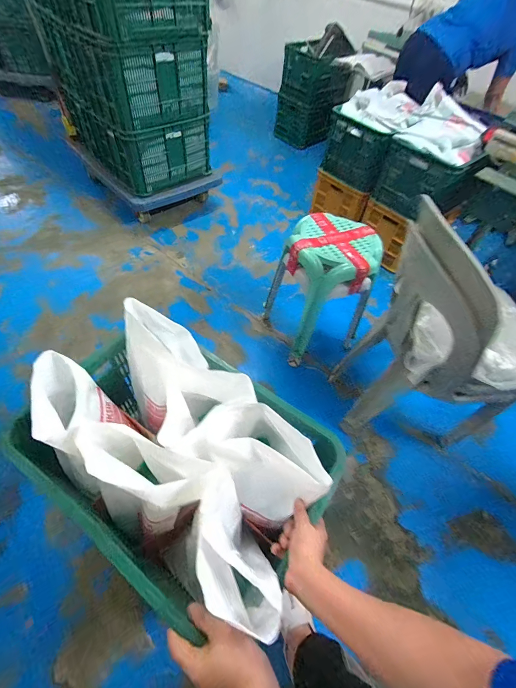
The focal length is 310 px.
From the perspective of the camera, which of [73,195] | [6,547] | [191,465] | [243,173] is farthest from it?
[243,173]

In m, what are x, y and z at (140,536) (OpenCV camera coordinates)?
(-0.218, 0.358, 0.577)

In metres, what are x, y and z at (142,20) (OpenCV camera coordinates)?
(-0.462, -1.299, 1.247)

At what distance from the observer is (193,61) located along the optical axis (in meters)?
1.47

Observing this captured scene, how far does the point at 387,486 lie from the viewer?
3.777ft

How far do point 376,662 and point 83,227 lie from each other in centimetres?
222.3

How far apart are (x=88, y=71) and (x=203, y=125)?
0.55 meters

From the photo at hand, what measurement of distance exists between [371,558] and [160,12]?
220.0 centimetres

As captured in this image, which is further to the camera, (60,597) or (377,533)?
(377,533)

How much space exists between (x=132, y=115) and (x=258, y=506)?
1.72 m

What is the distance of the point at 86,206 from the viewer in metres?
2.03

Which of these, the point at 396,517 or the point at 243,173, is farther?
the point at 243,173

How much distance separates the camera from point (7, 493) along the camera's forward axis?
102.6 cm

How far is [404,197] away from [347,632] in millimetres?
1900

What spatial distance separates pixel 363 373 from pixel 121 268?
133.9 cm

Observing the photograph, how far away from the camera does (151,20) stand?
1.27 m

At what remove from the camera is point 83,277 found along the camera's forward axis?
1.60m

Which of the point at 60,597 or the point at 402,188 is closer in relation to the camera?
the point at 60,597

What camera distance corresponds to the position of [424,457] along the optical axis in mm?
1322

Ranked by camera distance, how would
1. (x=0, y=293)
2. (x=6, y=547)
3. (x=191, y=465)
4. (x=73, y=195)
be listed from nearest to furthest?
(x=191, y=465), (x=6, y=547), (x=0, y=293), (x=73, y=195)

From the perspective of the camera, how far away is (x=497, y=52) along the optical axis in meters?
1.83

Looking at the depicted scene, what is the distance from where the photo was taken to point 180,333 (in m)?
0.64

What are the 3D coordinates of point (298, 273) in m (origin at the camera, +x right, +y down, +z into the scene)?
(0.144, -0.252, 1.110)
